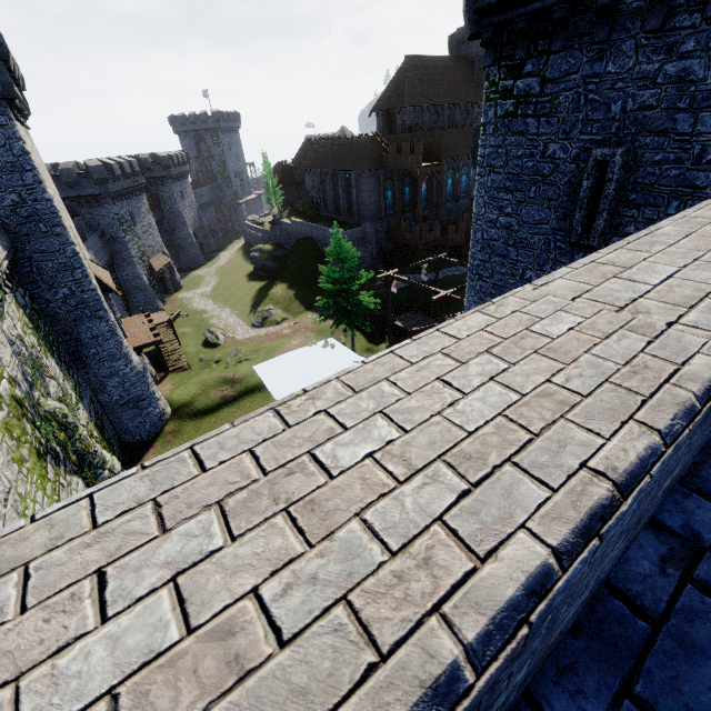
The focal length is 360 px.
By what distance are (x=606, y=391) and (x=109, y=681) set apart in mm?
1496

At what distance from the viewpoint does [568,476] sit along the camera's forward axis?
942 millimetres

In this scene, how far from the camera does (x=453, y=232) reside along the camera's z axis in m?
43.7

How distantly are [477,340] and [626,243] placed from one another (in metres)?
1.81

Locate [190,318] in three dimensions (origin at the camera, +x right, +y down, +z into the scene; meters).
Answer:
(-20.35, -4.59, 43.84)

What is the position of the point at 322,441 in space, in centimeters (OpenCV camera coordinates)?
(-10, 27, 112)

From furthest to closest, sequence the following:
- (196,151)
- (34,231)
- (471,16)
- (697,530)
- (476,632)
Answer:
(196,151)
(34,231)
(471,16)
(697,530)
(476,632)

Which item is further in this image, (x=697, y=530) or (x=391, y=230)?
(x=391, y=230)

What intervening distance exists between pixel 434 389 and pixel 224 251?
74697 mm

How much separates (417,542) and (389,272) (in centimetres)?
2916

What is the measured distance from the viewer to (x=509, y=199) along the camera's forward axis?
1135cm

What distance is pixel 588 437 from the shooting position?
3.44 feet

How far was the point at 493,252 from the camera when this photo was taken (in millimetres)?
12516

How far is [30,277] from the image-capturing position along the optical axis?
1923cm

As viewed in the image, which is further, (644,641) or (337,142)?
(337,142)

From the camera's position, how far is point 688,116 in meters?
7.53

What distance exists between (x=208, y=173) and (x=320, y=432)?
303 ft

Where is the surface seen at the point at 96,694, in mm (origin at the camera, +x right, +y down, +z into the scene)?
(-466, 610, 639)

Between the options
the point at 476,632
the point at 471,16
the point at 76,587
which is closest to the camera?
the point at 476,632

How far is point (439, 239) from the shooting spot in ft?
140

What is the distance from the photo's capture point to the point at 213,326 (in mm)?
41250

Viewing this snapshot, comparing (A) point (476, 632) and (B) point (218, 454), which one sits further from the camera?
(B) point (218, 454)

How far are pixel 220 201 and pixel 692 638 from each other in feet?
300
